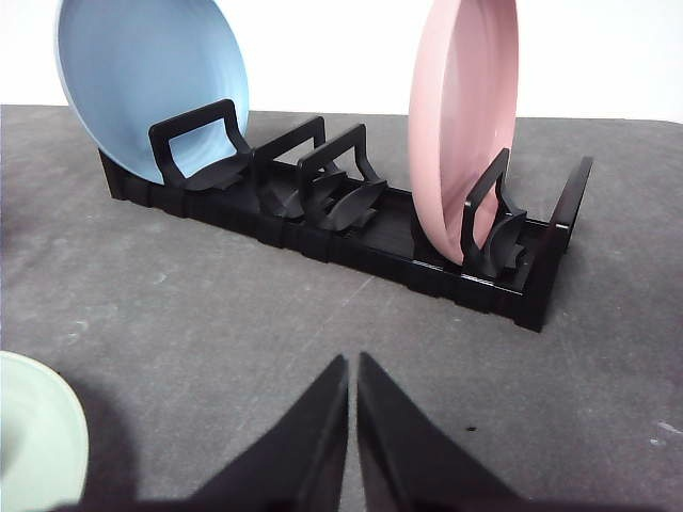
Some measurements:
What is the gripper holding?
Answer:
The gripper isn't holding anything.
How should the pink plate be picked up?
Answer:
Grip its rim and lift it straight up.
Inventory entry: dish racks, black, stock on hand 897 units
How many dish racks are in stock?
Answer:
897 units
From the camera, how far is the pink plate located at (464, 118), in centimetres? Format: JSON
Answer:
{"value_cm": 37.6}
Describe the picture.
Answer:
A black rack on a dark grey surface holds a light blue plate and a pink plate, with a pale round dish at the lower left and dark gripper fingers at the bottom.
